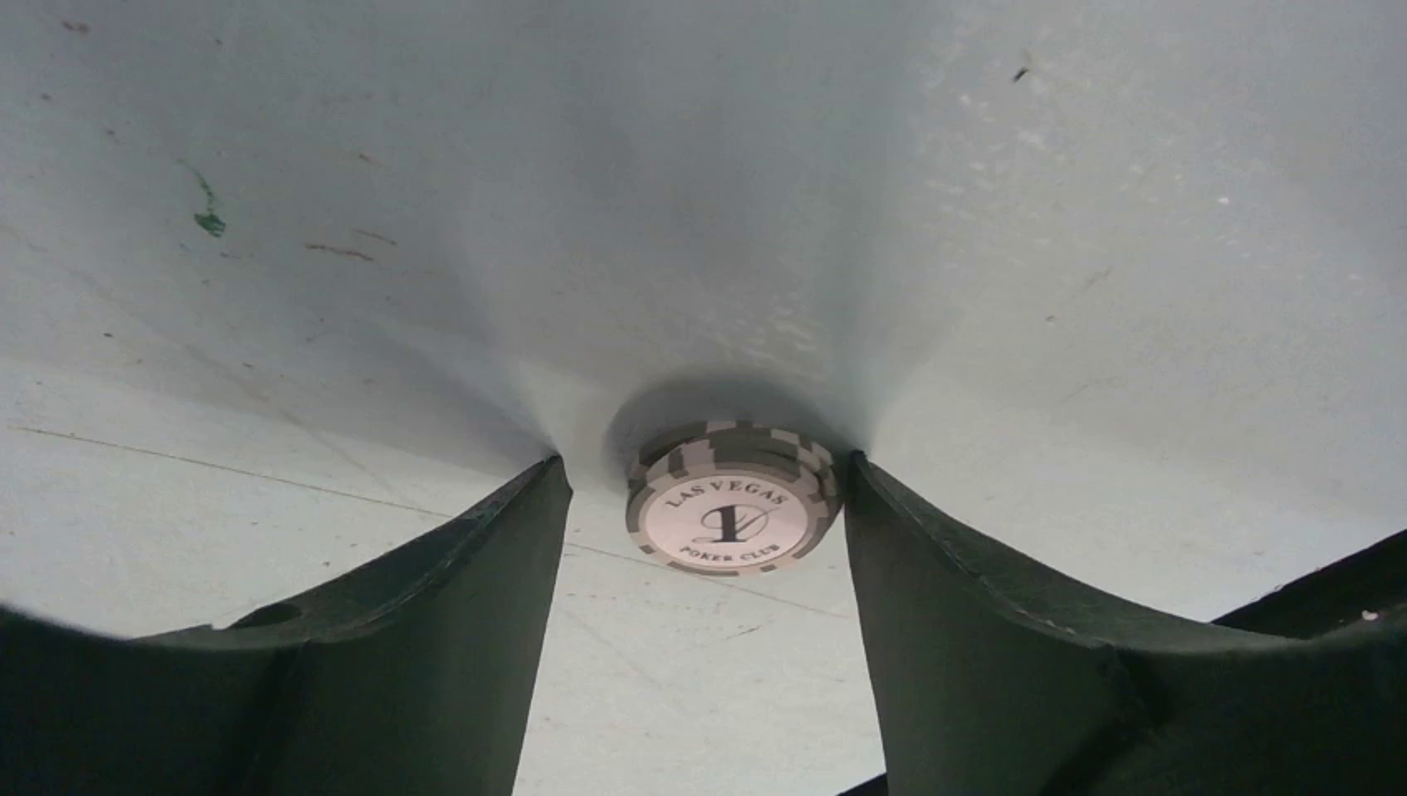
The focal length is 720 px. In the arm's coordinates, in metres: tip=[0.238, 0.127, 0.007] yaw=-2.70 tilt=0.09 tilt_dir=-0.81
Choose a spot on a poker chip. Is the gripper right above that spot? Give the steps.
Poker chip: at (735, 490)
Where the gripper would land: (702, 479)
Offset right in the image: about 0.006 m
Offset up in the image: about 0.011 m
Image right, in the arm's axes = (cos(yaw), sin(yaw)) = (cos(-2.70), sin(-2.70)) = (-0.904, -0.427)
Image up, in the arm's axes = (-sin(yaw), cos(yaw)) = (0.427, -0.904)
Move = offset right * image right + offset up * image up = 0.006 * (-0.904, -0.427) + 0.011 * (0.427, -0.904) = (-0.001, -0.013) m
Target = tip + move = (0.238, 0.127) + (-0.001, -0.013) = (0.237, 0.114) m
Distance to move = sqrt((-0.001)^2 + (-0.013)^2) = 0.013 m
Lined up (within 0.02 m)? 0.013 < 0.02, so yes
